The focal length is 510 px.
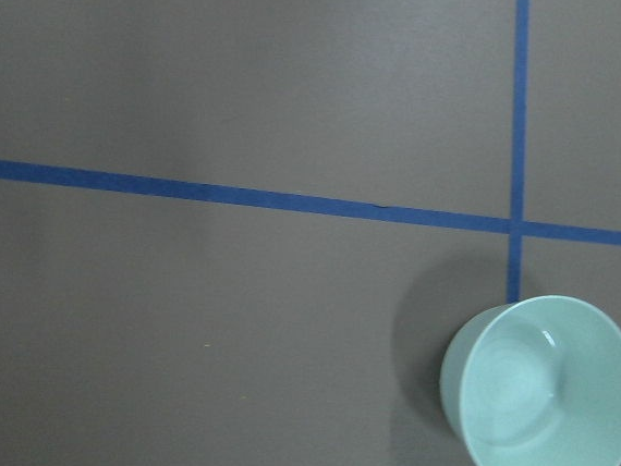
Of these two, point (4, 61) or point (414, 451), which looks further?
point (414, 451)

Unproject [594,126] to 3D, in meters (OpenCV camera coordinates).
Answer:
(0.199, -0.074, 0.354)

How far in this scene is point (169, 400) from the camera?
0.951 feet

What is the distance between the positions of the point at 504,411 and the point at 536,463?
35 millimetres

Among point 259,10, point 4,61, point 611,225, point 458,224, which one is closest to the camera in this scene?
point 4,61

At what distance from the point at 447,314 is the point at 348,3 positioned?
0.207m

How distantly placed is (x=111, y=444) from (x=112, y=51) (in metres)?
0.222

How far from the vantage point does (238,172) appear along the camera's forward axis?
30.1cm

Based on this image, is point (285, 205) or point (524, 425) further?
point (524, 425)

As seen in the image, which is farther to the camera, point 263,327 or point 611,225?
point 611,225

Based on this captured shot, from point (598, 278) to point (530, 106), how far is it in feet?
0.423

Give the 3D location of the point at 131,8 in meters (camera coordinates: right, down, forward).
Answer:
(-0.102, -0.129, 0.289)

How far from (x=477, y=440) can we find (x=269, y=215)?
0.642 ft

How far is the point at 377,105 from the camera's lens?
1.051ft

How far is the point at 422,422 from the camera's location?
0.322 metres

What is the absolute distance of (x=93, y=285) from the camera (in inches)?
11.12

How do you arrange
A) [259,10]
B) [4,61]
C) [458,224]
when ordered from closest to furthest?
[4,61] → [259,10] → [458,224]

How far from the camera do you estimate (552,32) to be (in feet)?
1.145

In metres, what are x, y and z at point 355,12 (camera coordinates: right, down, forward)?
(0.028, -0.139, 0.319)

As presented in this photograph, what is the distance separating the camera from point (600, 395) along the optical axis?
0.320 m

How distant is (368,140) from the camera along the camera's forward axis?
319mm

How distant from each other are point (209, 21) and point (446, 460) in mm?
309

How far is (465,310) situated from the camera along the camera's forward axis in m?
0.330
